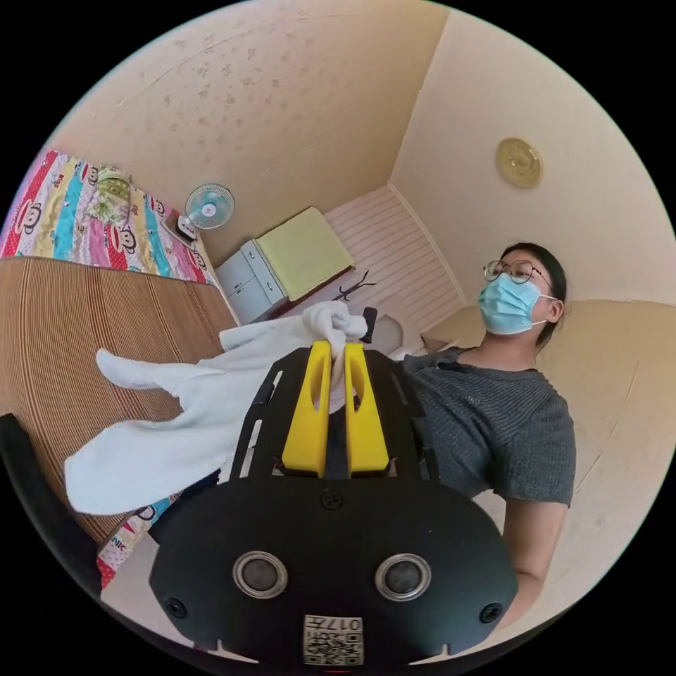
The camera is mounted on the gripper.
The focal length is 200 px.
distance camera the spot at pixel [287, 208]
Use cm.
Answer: 199.9cm
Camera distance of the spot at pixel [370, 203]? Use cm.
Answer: 254.8cm
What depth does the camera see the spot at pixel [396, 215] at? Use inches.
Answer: 102.2in
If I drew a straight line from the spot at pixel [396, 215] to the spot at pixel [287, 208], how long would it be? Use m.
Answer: 1.635m
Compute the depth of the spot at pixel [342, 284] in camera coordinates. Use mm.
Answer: 2671mm
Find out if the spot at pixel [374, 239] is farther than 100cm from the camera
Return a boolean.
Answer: true
